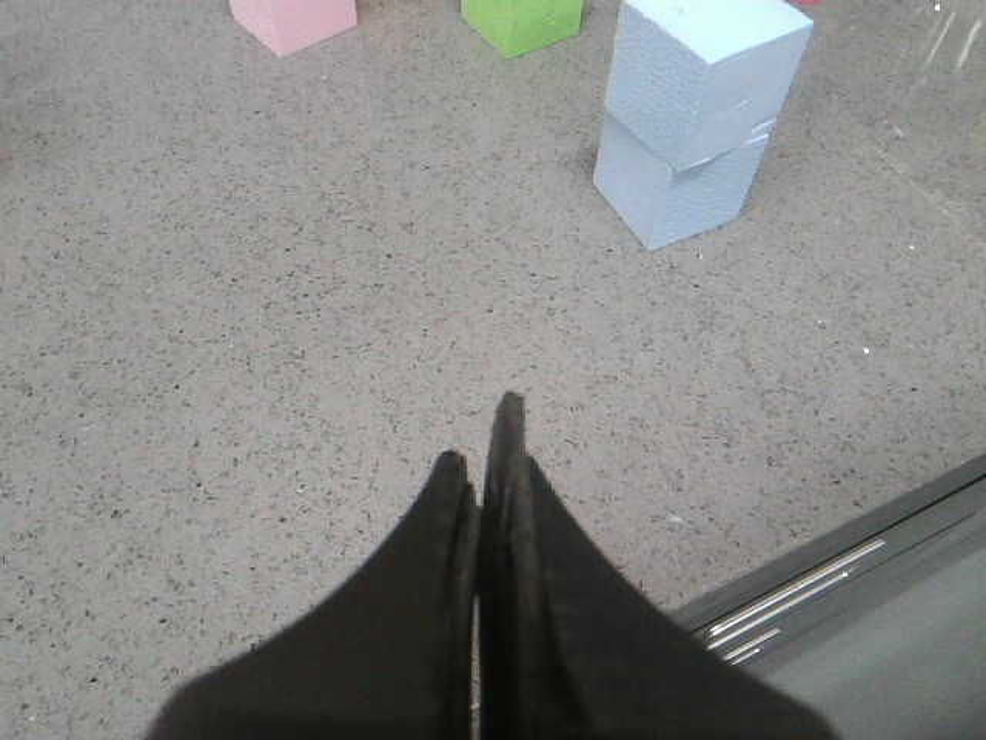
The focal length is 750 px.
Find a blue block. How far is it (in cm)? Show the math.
Location: (703, 70)
Edges: (609, 84), (789, 84)
Size in the image = 789 − 609 = 180 px
Physical size ≈ 8.2 cm
Distance from the camera = focal length × physical size / size in the image = 750 × 8.2 / 180 = 34.2 cm
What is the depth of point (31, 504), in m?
0.315
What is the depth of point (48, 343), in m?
0.363
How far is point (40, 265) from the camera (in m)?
0.392
